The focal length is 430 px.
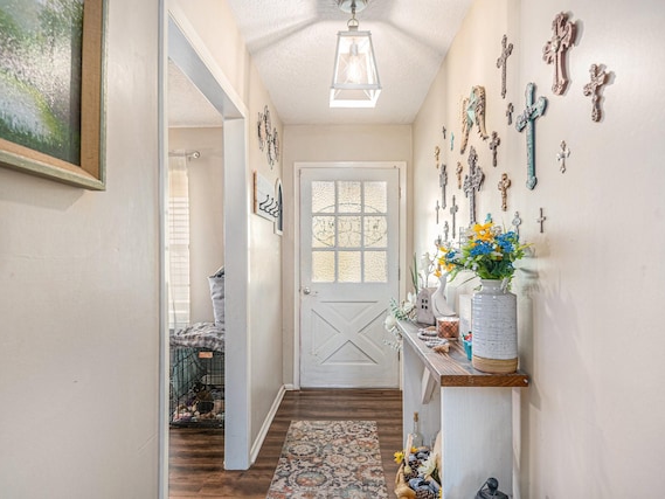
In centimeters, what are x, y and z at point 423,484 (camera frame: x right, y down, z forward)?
(40, 104, 190)

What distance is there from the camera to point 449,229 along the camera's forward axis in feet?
8.19

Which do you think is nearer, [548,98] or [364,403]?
[548,98]

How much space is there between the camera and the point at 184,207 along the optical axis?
386 cm

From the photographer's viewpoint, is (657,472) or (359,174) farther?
(359,174)

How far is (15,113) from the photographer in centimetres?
69

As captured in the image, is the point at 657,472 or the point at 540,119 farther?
the point at 540,119

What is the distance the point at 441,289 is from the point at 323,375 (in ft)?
7.32

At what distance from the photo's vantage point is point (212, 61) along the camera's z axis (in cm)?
182

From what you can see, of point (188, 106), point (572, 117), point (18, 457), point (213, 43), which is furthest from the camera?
point (188, 106)

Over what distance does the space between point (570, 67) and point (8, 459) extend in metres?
1.49

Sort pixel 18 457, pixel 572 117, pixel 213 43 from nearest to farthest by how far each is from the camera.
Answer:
1. pixel 18 457
2. pixel 572 117
3. pixel 213 43

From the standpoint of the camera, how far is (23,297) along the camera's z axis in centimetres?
73

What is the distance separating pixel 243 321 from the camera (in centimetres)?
244

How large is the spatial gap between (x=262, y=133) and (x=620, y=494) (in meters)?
2.68

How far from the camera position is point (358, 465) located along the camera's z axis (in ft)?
8.13

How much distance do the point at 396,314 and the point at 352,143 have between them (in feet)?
6.50

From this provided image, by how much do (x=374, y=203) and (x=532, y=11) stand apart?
2.64 meters

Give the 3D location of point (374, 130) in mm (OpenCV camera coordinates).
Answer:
(391, -1109, 3993)

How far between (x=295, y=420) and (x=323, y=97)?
96.2 inches

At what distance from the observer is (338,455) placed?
2601mm

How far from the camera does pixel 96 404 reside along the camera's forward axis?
3.12ft

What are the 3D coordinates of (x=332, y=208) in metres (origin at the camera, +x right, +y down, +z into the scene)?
(0.00, -0.38, 3.97)
